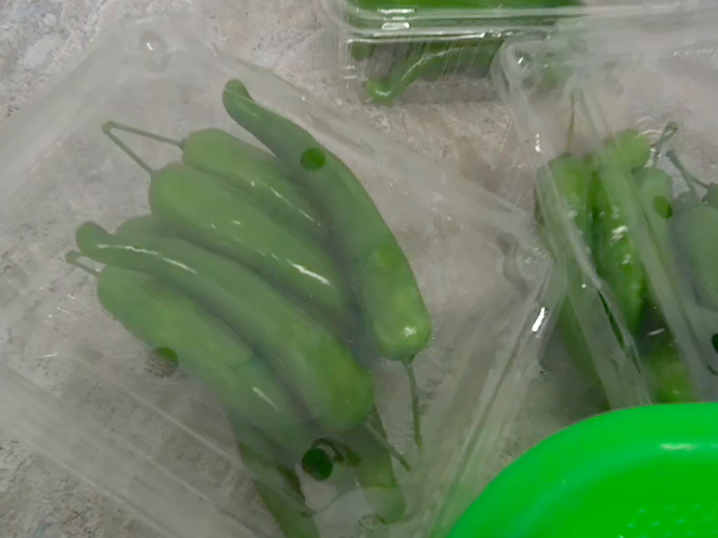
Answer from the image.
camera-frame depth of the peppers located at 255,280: 18cm
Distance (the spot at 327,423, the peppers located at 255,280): 5cm
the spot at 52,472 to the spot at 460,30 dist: 22cm
